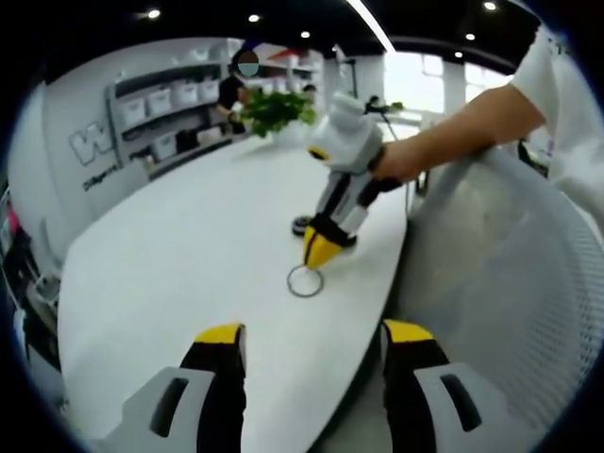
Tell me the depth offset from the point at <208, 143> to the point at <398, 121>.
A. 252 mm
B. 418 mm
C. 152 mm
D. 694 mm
D
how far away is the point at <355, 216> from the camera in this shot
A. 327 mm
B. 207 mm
B
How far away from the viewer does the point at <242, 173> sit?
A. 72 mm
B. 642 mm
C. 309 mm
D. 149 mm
B
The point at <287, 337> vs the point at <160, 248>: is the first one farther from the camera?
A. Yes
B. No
B
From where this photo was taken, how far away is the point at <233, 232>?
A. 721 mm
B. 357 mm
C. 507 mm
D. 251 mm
B
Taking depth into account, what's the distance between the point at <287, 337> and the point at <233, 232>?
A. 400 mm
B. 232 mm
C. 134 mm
B
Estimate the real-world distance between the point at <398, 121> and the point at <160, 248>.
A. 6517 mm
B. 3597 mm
B
